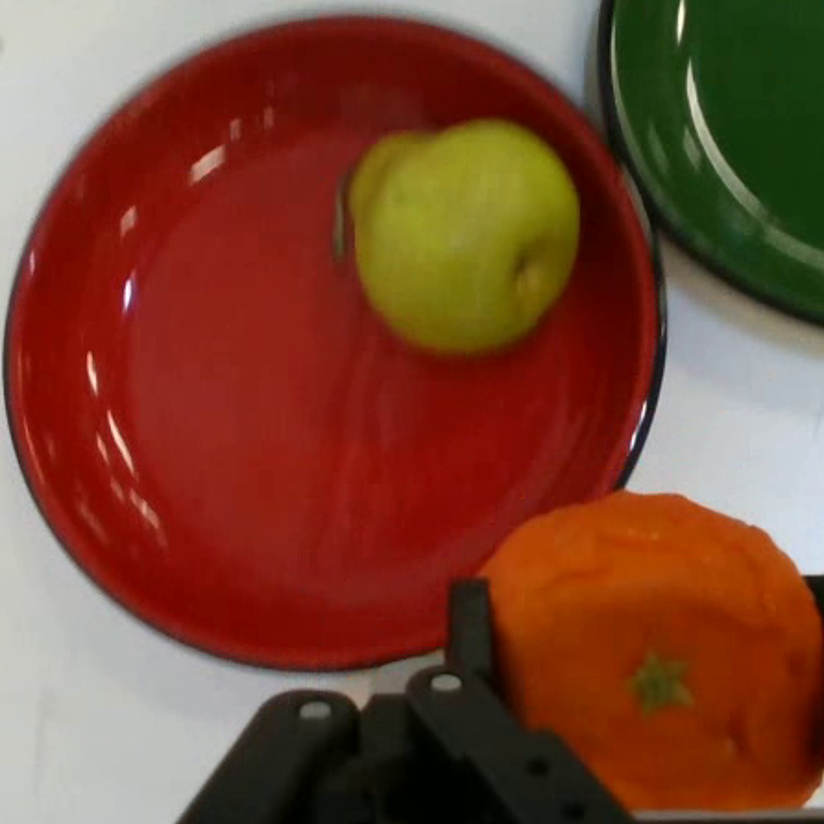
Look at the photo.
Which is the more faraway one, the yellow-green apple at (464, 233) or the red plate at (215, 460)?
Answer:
The red plate
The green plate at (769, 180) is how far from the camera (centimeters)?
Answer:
Roughly 40.7 centimeters
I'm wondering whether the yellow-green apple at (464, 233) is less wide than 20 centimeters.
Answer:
Yes
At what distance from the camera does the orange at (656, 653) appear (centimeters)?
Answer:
Roughly 15.3 centimeters
